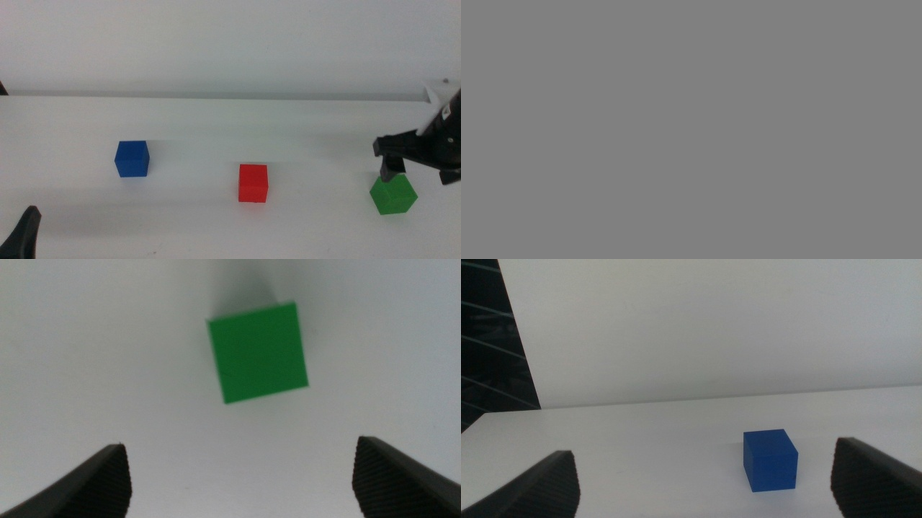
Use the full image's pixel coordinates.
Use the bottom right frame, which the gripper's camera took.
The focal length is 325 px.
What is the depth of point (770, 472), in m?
0.36
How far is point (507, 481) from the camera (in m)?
0.42
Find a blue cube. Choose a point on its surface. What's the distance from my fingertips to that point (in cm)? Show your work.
Where the fingertips would meet: pixel (705, 468), depth ≈ 11.9 cm
Blue cube: pixel (770, 459), depth ≈ 35.5 cm
Forward = object depth − fingertip depth = 35.5 − 11.9 = 23.6 cm
Right of the fingertips ≈ 7.8 cm
Down from the fingertips ≈ 4.7 cm
Straight-line distance = √(forward² + right² + down²) = √(23.6² + 7.8² + 4.7²) = 25.3 cm
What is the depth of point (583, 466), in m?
0.44
